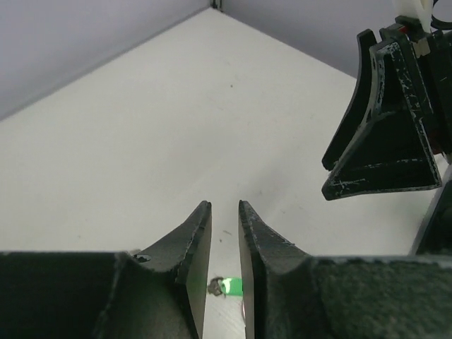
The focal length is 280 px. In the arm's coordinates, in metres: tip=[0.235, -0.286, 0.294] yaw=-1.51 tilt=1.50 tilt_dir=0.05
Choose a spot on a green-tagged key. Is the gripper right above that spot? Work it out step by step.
Green-tagged key: pixel (231, 285)
Where the gripper would land: (215, 302)
Offset right in the image ≈ 0.021 m
Offset up in the image ≈ 0.022 m
Image right, in the arm's axes = (cos(yaw), sin(yaw)) = (cos(-1.51), sin(-1.51)) = (0.061, -0.998)
Image up, in the arm's axes = (-sin(yaw), cos(yaw)) = (0.998, 0.061)
Move = offset right * image right + offset up * image up = 0.021 * (0.061, -0.998) + 0.022 * (0.998, 0.061) = (0.023, -0.020) m
New position = tip + move = (0.235, -0.286) + (0.023, -0.020) = (0.258, -0.306) m
Distance to move = sqrt(0.023^2 + (-0.020)^2) = 0.030 m
Lined up (within 0.02 m)? 0.030 >= 0.02, so no
